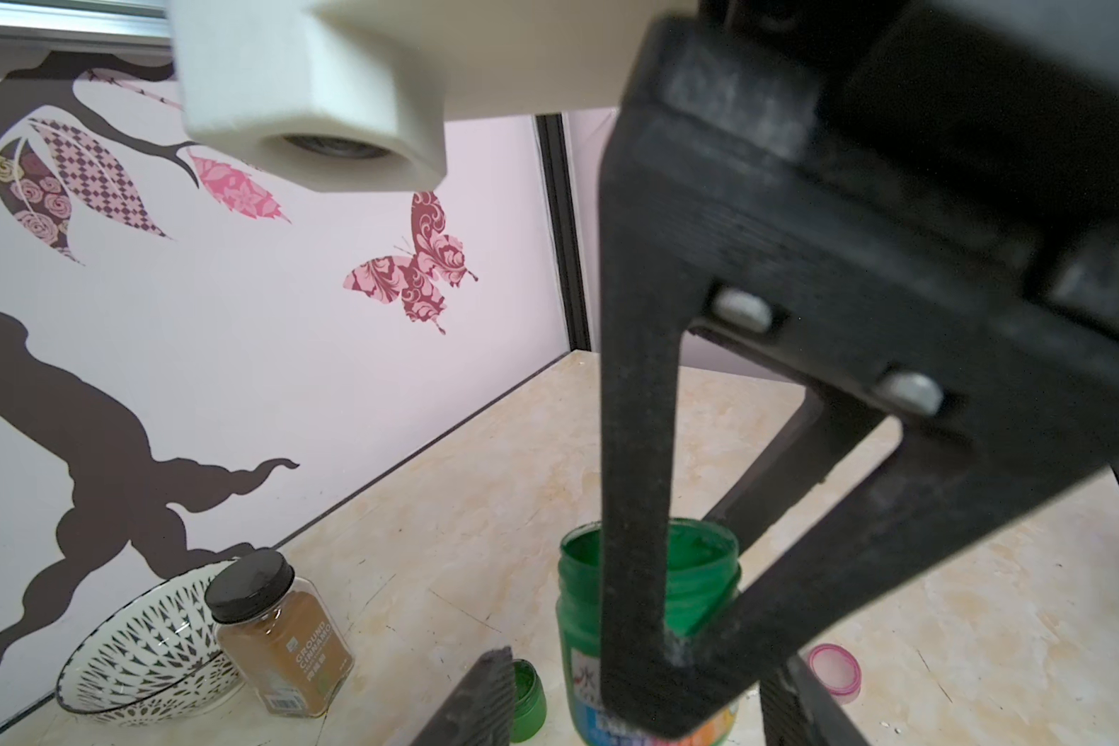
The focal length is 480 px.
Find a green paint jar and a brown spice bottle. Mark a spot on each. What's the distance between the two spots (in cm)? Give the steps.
Green paint jar: pixel (718, 588), depth ≈ 8.1 cm
Brown spice bottle: pixel (279, 635), depth ≈ 29.1 cm
Gap in the image plane ≈ 25.2 cm
Depth gap = 29.1 - 8.1 = 21.0 cm
Distance = sqrt(gap in the image plane^2 + depth gap^2) = sqrt(25.2^2 + 21.0^2) = 32.8 cm
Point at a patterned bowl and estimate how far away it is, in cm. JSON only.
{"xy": [146, 670], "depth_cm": 33.9}
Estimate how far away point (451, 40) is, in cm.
7.2
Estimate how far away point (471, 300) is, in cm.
69.3
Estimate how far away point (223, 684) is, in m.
0.31
